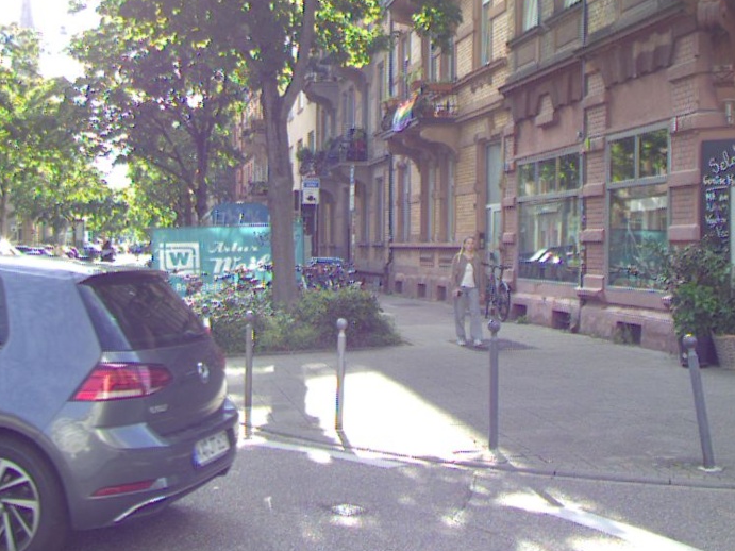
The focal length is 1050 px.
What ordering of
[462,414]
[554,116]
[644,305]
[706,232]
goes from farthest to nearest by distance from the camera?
[554,116] → [644,305] → [706,232] → [462,414]

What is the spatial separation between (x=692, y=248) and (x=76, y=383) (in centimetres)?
1031

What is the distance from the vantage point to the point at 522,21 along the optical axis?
780 inches

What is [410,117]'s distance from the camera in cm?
2565

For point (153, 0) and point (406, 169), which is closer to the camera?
point (153, 0)

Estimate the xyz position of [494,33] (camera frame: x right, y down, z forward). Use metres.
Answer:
(2.60, -4.85, 21.94)

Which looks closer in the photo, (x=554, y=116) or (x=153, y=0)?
(x=153, y=0)

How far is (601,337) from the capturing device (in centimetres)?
1523

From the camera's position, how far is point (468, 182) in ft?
77.6

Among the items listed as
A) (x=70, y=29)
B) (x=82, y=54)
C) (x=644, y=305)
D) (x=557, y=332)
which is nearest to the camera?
(x=644, y=305)

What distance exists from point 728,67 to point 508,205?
778 centimetres

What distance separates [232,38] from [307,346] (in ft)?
16.0

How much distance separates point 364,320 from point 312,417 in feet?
24.6

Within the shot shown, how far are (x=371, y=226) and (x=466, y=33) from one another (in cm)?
1120

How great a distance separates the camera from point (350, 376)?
11884 mm

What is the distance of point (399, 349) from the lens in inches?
568

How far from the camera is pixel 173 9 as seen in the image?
16.0m

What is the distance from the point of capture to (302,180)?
3135 centimetres

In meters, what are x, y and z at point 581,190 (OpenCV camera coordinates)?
(3.41, -1.32, 17.24)

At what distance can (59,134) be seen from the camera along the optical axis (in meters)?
42.8

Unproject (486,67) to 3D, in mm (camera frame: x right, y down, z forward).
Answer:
(2494, -4250, 22379)

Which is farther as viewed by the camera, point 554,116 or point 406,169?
point 406,169

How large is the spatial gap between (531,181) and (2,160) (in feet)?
114
